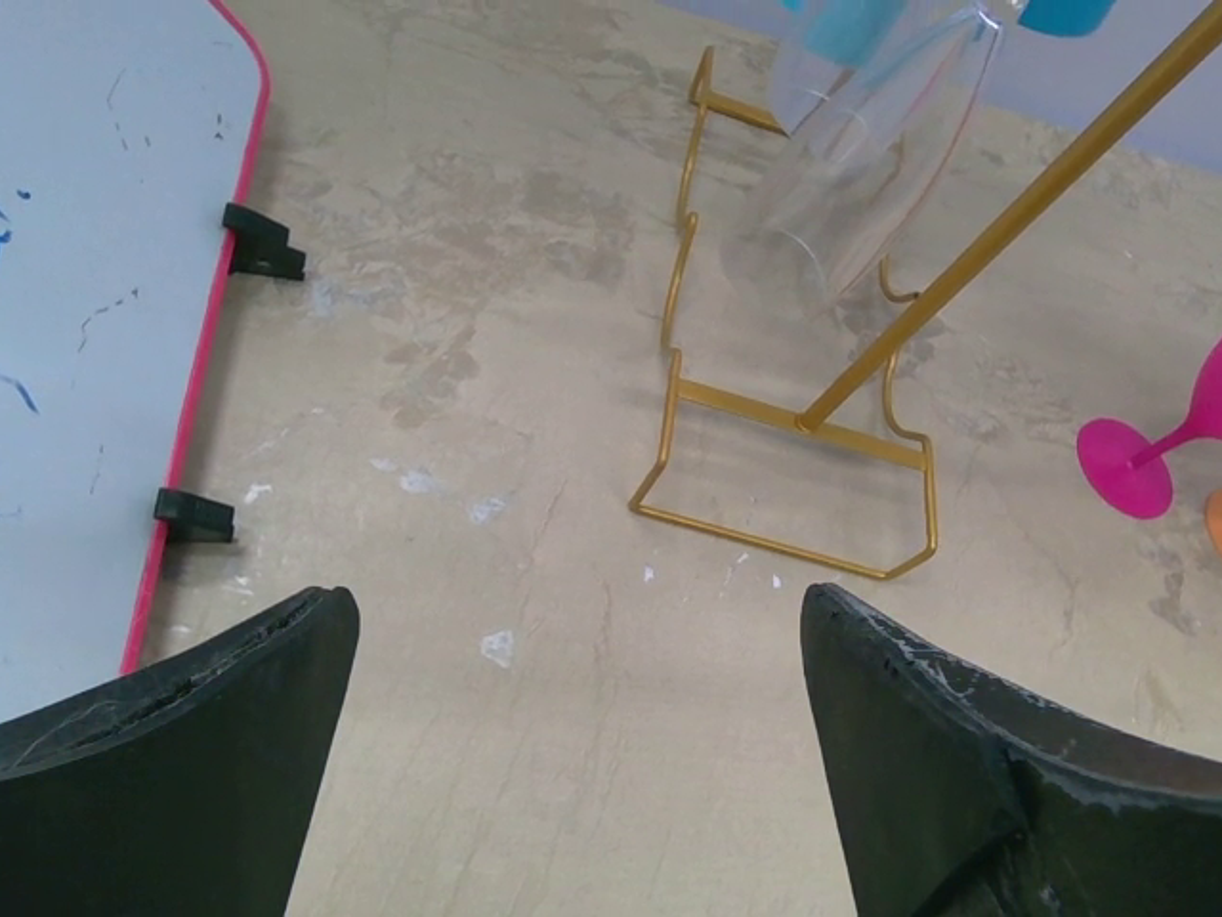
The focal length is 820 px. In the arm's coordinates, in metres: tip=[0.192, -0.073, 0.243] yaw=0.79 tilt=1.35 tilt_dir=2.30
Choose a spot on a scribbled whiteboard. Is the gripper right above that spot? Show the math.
Scribbled whiteboard: pixel (29, 132)
Spot straight below the gripper: (446, 789)
Gap right in the picture ≈ -0.191 m
Gap up in the picture ≈ 0.213 m
Picture right, in the arm's axes = (cos(yaw), sin(yaw)) = (cos(0.79), sin(0.79)) = (0.704, 0.710)
Picture up, in the arm's axes = (-sin(yaw), cos(yaw)) = (-0.710, 0.704)
Move = gap right * picture right + gap up * picture up = -0.191 * (0.704, 0.710) + 0.213 * (-0.710, 0.704) = (-0.286, 0.014) m
New position = tip + move = (0.192, -0.073) + (-0.286, 0.014) = (-0.094, -0.059) m
Length of the move = sqrt((-0.286)^2 + 0.014^2) = 0.286 m
Lined up (within 0.02 m)? 0.286 >= 0.02, so no
